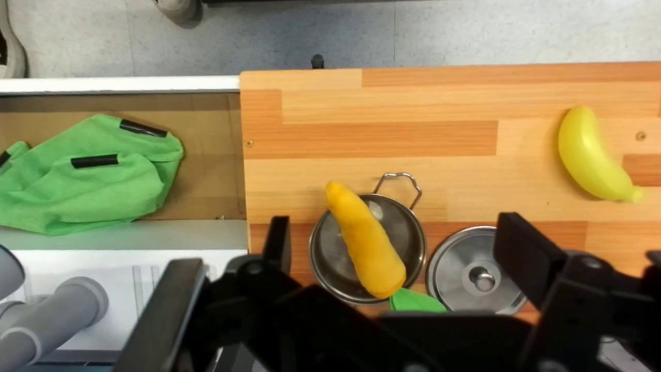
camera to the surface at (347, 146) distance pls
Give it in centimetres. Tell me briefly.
Somewhere near 34.4 centimetres.
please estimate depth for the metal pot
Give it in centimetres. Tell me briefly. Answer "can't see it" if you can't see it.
35.1 centimetres or so.
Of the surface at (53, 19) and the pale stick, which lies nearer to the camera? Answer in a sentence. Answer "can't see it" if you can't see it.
can't see it
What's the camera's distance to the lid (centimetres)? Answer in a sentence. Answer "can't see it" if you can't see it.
It's 35.5 centimetres away.
